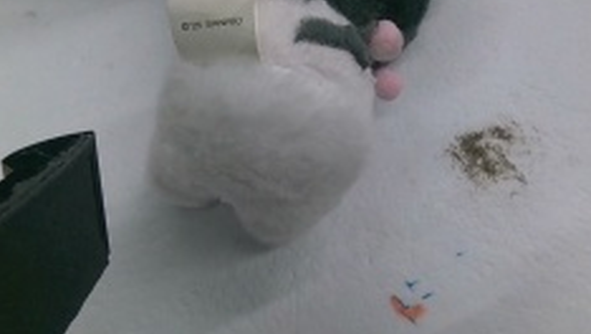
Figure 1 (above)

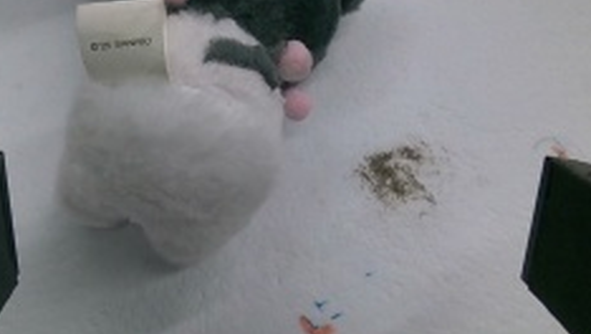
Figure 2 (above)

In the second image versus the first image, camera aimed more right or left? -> Right.
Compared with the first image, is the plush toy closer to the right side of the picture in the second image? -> No.
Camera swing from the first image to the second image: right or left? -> Right.
